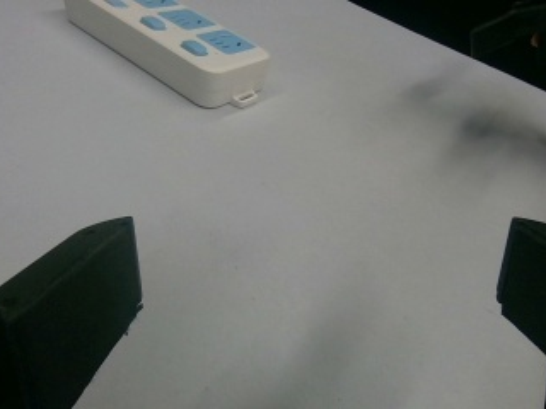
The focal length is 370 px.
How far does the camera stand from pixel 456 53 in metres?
0.514

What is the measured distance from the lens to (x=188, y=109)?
0.832 ft

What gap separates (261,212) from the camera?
7.89 inches

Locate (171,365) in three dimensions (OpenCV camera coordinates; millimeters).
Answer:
(-37, 58, 134)

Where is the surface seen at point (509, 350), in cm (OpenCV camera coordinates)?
(11.4, 7.1, 17.4)

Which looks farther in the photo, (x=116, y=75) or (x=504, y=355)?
(x=116, y=75)

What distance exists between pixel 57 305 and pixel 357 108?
0.970 feet

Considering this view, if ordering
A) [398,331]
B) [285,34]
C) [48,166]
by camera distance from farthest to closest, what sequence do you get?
[285,34] > [48,166] > [398,331]

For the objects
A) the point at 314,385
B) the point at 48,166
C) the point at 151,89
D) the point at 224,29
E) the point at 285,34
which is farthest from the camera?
the point at 285,34

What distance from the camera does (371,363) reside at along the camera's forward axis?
153 mm

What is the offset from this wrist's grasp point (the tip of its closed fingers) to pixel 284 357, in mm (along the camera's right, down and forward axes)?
(-9, 54, 34)

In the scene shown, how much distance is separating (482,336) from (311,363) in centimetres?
9.1

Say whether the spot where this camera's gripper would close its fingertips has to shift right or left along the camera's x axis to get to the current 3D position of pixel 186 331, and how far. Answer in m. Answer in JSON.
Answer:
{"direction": "left", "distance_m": 0.047}

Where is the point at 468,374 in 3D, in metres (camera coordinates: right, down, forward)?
(0.087, 0.075, 0.160)

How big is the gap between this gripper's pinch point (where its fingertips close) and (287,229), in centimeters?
8.4

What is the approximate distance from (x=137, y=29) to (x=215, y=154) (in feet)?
0.373

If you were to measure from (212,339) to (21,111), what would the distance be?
0.569ft

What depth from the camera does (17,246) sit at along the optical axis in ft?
0.503

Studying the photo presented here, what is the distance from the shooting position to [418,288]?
188mm

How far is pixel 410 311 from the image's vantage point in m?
0.177

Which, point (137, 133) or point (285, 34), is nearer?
point (137, 133)

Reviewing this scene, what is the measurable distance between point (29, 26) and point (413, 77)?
1.188 feet

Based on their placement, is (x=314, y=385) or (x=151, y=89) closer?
(x=314, y=385)

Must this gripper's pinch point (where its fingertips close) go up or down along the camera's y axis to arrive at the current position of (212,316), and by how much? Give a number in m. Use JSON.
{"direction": "down", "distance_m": 0.039}

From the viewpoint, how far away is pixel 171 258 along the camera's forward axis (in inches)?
6.56

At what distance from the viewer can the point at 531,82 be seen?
535 millimetres

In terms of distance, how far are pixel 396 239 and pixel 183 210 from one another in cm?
12.0
